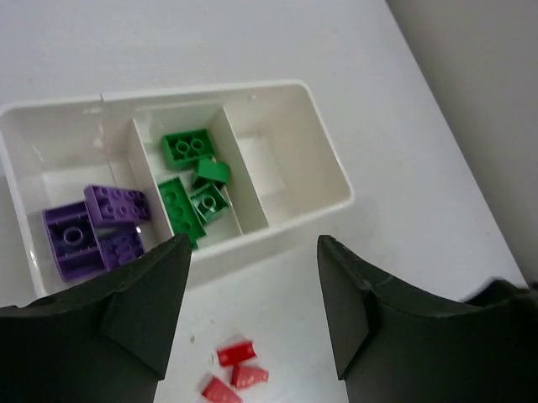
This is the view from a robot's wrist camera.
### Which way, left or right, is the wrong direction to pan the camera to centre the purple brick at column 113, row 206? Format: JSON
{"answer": "right"}

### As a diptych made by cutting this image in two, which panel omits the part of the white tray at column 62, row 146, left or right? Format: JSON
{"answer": "right"}

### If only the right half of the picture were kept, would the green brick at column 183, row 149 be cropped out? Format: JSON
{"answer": "yes"}

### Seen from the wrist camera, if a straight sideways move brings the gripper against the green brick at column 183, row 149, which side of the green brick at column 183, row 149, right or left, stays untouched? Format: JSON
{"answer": "left"}

